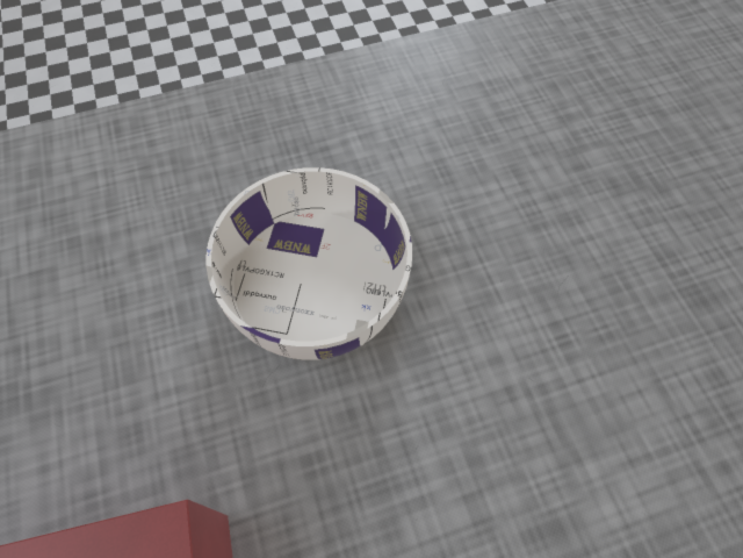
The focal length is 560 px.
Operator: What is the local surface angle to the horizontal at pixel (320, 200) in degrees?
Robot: 77
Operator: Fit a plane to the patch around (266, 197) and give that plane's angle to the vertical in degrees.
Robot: 5
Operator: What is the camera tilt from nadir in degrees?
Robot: 27
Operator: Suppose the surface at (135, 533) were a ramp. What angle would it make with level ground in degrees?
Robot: 0
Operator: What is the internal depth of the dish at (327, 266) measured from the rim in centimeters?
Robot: 3
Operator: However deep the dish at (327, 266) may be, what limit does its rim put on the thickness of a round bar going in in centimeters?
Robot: 9
